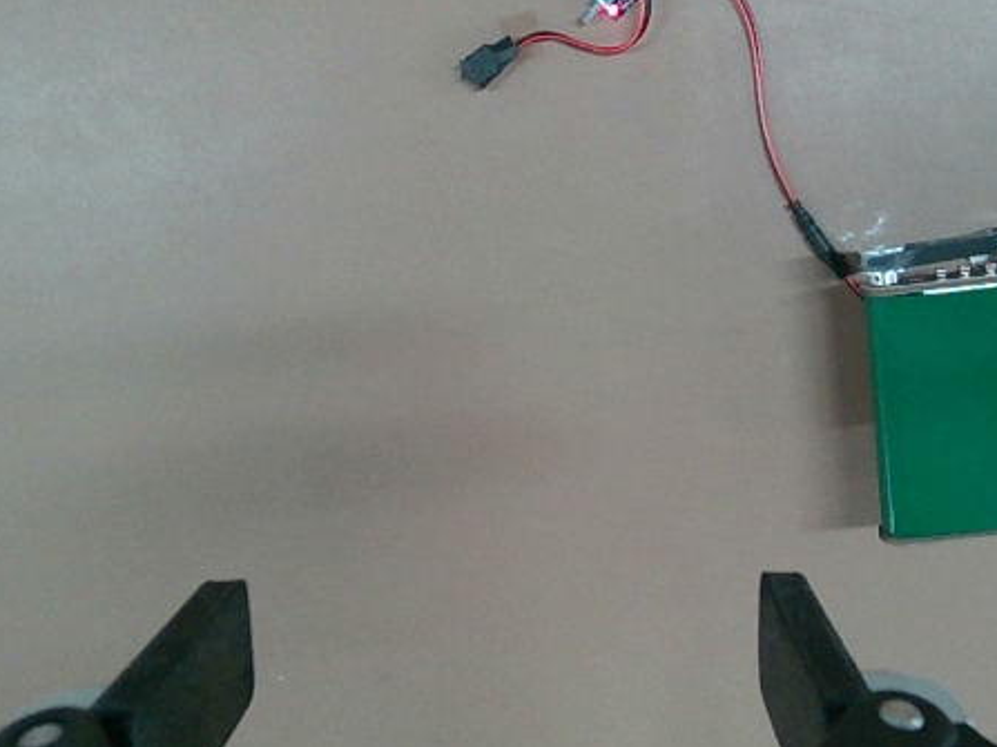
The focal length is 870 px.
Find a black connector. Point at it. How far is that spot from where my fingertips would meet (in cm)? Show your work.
Where the fingertips would meet: at (510, 597), depth ≈ 16.4 cm
Black connector: at (485, 61), depth ≈ 54.7 cm
Ahead = object depth − fingertip depth = 54.7 − 16.4 = 38.3 cm
Right of the fingertips ≈ -4.0 cm
Down from the fingertips ≈ -19.5 cm
Total distance = √(ahead² + right² + down²) = √(38.3² + (-4.0)² + (-19.5)²) = 43.2 cm
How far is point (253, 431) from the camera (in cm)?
59.8
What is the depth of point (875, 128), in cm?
55.4
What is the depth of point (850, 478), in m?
0.58
